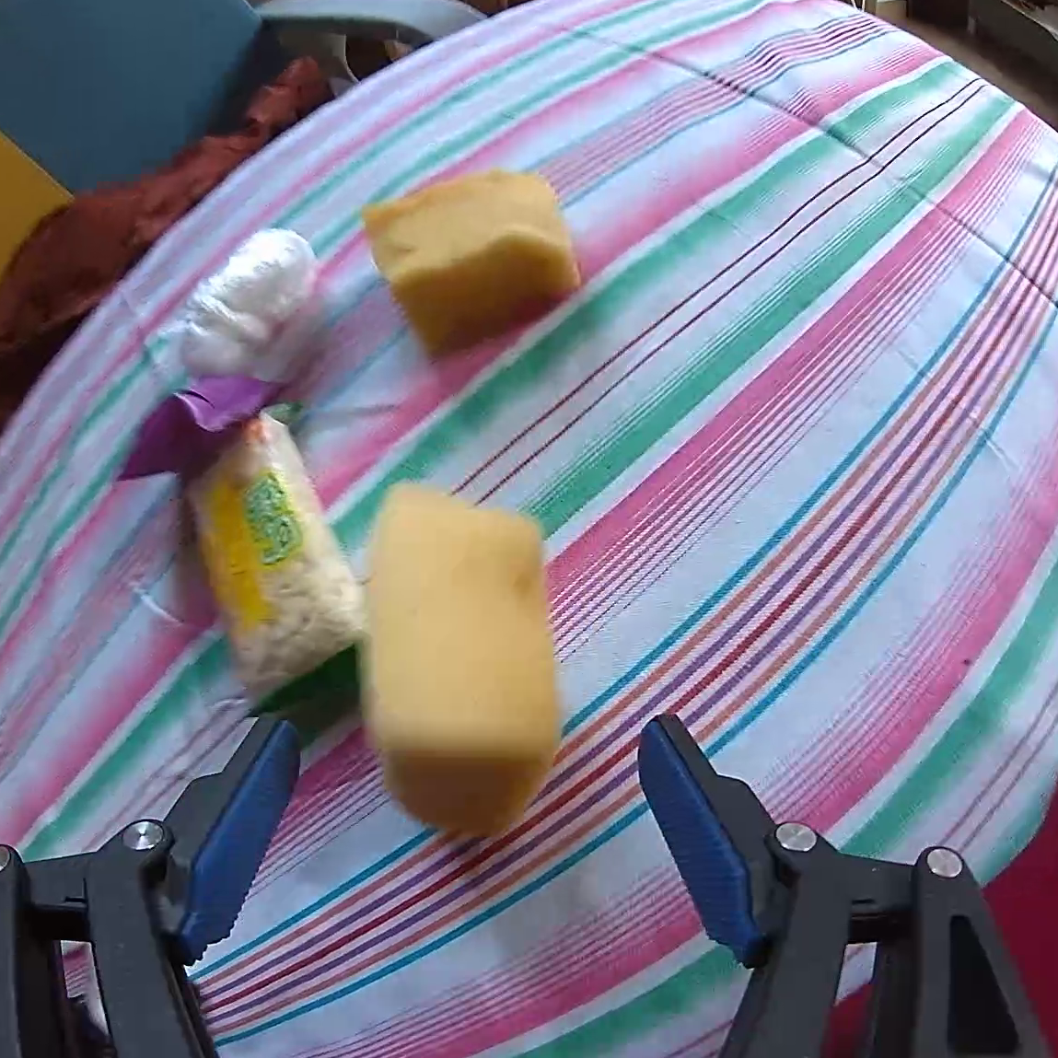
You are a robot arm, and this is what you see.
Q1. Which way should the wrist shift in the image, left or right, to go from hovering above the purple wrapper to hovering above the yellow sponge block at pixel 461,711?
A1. right

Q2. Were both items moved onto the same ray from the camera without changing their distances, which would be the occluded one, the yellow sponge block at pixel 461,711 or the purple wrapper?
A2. the purple wrapper

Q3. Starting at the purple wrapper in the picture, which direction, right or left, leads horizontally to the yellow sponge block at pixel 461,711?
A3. right

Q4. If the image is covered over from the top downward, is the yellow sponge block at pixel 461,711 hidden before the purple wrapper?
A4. no

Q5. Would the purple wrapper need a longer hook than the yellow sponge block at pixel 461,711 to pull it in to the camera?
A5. yes

